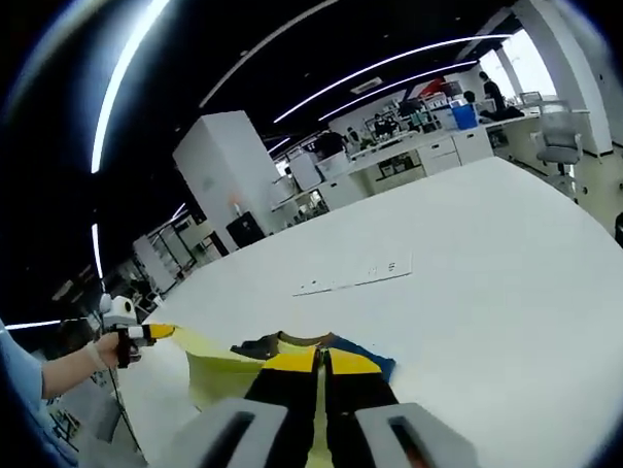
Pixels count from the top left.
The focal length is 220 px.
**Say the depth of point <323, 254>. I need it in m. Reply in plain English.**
Point <323, 254> appears at a camera distance of 0.67 m.

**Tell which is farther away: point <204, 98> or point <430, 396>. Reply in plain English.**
For point <204, 98> versus point <430, 396>, the deeper object is point <204, 98>.

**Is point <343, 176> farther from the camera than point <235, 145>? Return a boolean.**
False

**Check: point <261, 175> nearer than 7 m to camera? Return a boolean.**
True

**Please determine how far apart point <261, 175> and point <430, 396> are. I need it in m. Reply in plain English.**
The segment joining point <261, 175> and point <430, 396> has a length of 3.22 m.

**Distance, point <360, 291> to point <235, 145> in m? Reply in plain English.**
Taking depth into account, point <360, 291> and point <235, 145> are 3.03 m apart.

